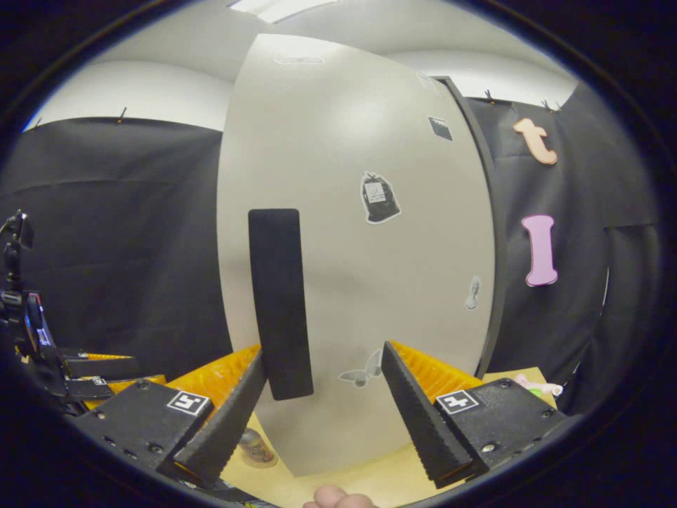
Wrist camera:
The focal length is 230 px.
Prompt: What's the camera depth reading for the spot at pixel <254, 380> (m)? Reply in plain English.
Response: The distance from the camera to the spot at pixel <254, 380> is 0.103m.

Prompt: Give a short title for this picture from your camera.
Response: Gripper facing a stickered panel

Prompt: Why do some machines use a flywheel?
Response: A flywheel stores rotational energy and helps keep the machine's speed steady.

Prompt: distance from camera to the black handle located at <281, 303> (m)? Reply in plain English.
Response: The depth of the black handle located at <281, 303> is 0.130m.

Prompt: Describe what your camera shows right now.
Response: A light-coloured panel with a long black strip and several stickers stands in front of my two orange and black gripper fingers. Behind it are black curtains, with a peach letter t and a pink letter I-like shape on the right. A wooden-looking surface and some fingertips can be seen at the bottom.

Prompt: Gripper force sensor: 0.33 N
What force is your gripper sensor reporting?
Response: 0.33 N

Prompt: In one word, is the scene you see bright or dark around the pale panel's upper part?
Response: Bright

